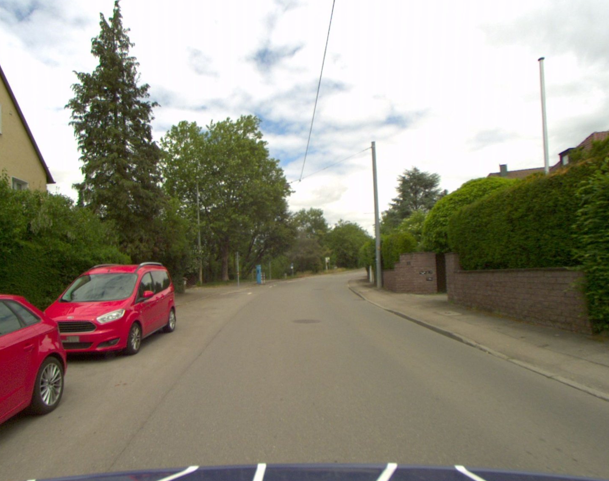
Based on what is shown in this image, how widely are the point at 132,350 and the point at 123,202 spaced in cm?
1012

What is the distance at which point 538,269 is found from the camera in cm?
929

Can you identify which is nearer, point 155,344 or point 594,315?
point 594,315

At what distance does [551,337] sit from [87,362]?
354 inches

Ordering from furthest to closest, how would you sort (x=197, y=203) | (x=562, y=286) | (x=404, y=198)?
(x=404, y=198) > (x=197, y=203) > (x=562, y=286)

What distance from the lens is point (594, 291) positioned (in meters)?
7.20

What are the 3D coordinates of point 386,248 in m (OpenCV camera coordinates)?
(4.40, 0.53, 22.51)

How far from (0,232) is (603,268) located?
11.4m

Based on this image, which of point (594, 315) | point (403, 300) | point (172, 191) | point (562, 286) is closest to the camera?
point (594, 315)

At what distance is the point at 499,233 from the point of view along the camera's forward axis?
10.7 metres

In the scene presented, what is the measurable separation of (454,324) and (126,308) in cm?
833

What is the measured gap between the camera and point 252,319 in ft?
40.7

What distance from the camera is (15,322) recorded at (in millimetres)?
3793

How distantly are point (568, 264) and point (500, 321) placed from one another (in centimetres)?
262

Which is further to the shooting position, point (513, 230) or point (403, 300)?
point (403, 300)

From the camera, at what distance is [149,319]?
757cm

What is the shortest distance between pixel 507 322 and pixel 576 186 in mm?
3608

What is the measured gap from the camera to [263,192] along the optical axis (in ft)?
107

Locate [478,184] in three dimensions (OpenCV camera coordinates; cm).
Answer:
(757, -244, 1856)

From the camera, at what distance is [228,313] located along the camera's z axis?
45.5 feet

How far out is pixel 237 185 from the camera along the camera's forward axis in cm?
2958

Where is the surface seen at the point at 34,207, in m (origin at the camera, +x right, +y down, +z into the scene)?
(-7.38, -0.90, 9.79)

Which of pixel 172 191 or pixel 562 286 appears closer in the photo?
pixel 562 286
